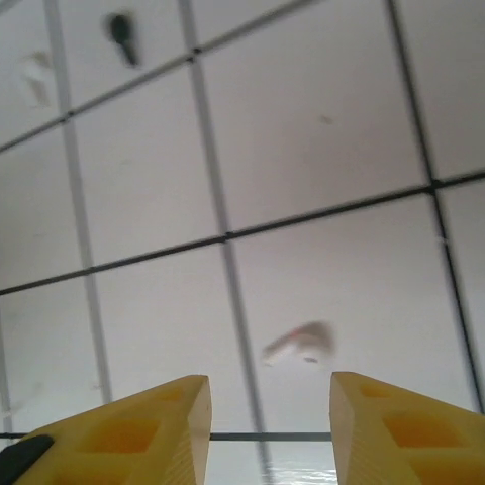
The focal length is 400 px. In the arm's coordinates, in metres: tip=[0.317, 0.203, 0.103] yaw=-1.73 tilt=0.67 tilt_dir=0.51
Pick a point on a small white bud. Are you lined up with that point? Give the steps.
Small white bud: at (300, 344)
Spot straight below the gripper: (360, 332)
Offset right in the image ≈ -0.028 m
Offset up in the image ≈ -0.007 m
Image right, in the arm's axes = (cos(yaw), sin(yaw)) = (cos(-1.73), sin(-1.73)) = (-0.159, -0.987)
Image up, in the arm's axes = (-sin(yaw), cos(yaw)) = (0.987, -0.159)
Move = offset right · image right + offset up · image up = -0.028 · (-0.159, -0.987) + (-0.007) · (0.987, -0.159) = (-0.002, 0.029) m
New position = tip + move = (0.317, 0.203) + (-0.002, 0.029) = (0.315, 0.232) m
Length of the move = √((-0.002)² + 0.029²) = 0.029 m
Lined up (within 0.02 m)? 0.029 ≥ 0.02, so no
